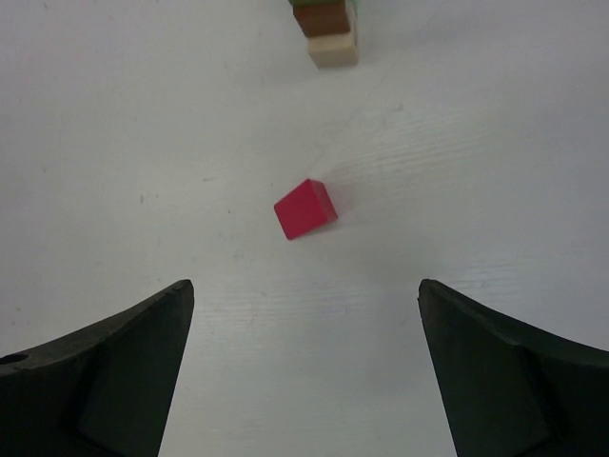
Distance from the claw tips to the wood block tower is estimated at 0.153 meters.
